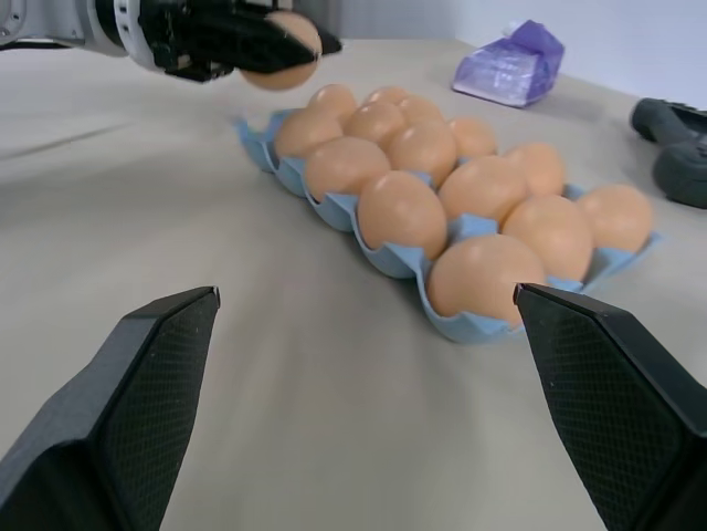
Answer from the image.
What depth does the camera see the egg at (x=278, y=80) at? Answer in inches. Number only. 10.5
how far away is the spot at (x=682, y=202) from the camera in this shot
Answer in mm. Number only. 343
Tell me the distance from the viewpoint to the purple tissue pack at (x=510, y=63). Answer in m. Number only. 0.528
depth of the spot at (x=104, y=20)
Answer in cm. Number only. 26.2
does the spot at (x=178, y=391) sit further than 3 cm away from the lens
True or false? true
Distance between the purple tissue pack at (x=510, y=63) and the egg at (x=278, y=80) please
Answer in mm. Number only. 379
